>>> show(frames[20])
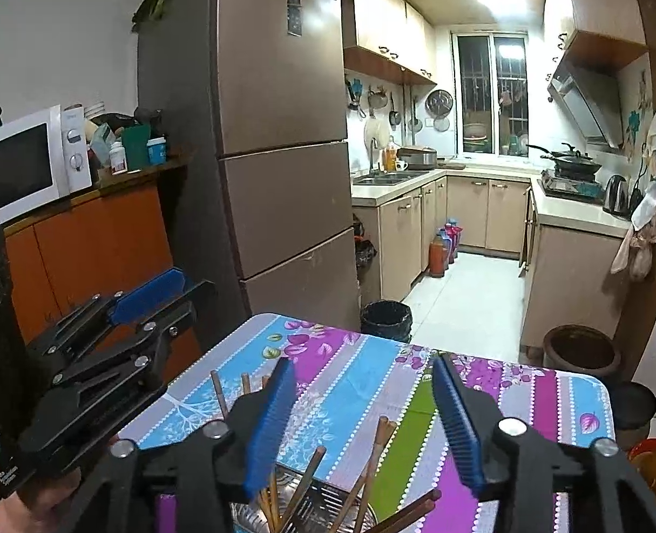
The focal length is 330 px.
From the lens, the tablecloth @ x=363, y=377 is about 548 millimeters away.
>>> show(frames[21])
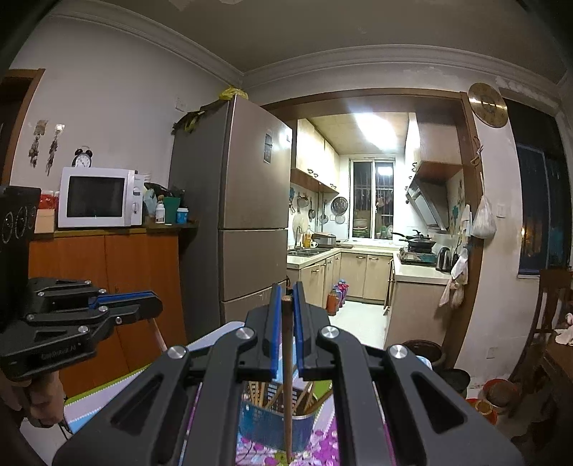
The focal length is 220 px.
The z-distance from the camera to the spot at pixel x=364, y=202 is 3511 millimeters.
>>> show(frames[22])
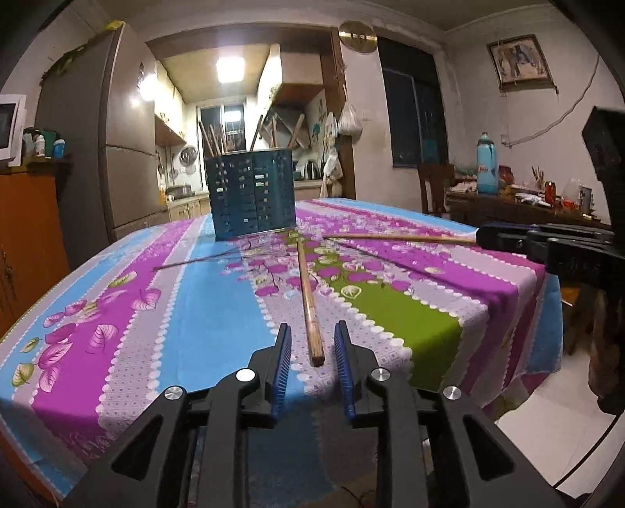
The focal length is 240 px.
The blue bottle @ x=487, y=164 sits 961 millimeters from the camera.
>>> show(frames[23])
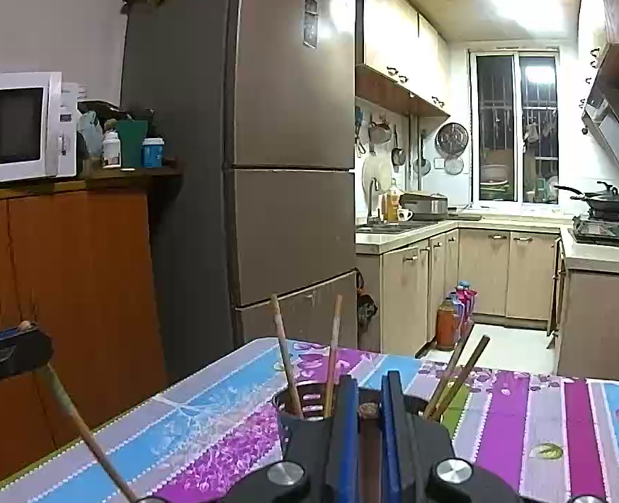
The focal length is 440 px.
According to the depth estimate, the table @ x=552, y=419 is 516 millimeters from the camera.
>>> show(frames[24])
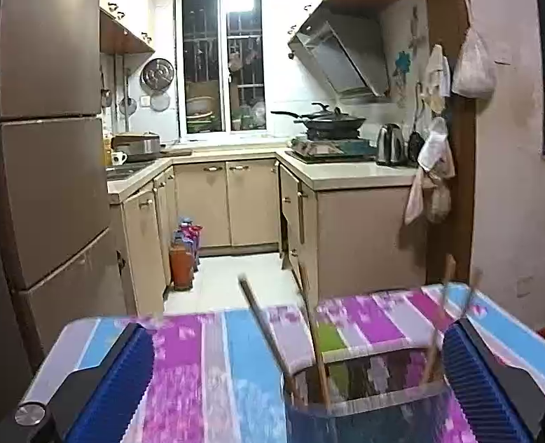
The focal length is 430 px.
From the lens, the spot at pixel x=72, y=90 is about 1019 millimeters away.
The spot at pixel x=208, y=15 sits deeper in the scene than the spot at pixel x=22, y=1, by 2672 millimeters.
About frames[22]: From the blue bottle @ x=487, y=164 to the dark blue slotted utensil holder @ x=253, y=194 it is 1284 millimeters.
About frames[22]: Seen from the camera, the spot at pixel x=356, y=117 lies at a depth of 1459 millimeters.
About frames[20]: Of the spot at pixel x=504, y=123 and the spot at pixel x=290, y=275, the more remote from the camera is the spot at pixel x=504, y=123.
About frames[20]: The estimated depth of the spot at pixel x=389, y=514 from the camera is 307 millimeters.
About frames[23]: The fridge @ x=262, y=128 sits 1093 millimeters from the camera.
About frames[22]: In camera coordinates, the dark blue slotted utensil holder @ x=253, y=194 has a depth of 365 millimeters.
